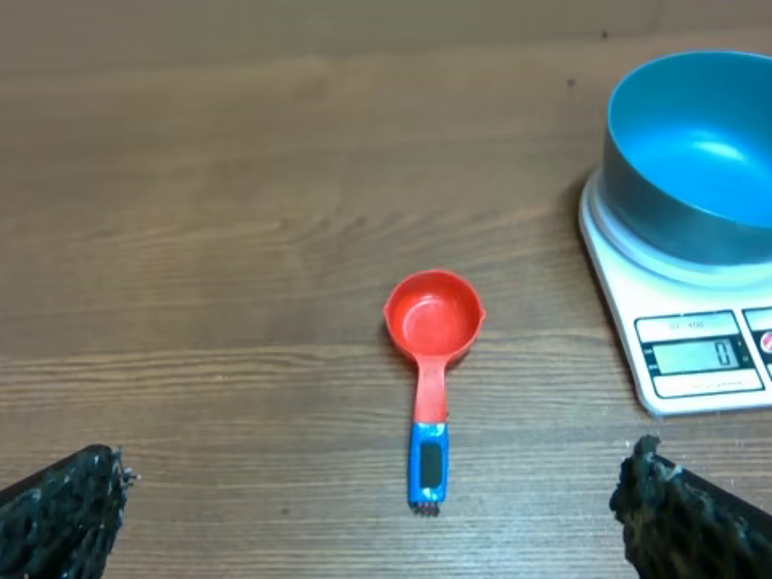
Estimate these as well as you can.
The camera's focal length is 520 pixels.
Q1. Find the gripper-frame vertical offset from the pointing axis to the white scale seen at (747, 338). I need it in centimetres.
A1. 10.4 centimetres down

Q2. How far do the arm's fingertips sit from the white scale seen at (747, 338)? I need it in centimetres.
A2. 34.2 centimetres

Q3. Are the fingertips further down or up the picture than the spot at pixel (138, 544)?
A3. up

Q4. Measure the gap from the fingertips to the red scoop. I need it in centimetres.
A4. 28.3 centimetres

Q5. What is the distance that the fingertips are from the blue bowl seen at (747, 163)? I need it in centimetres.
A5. 42.7 centimetres

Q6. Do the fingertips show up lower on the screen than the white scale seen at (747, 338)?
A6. yes

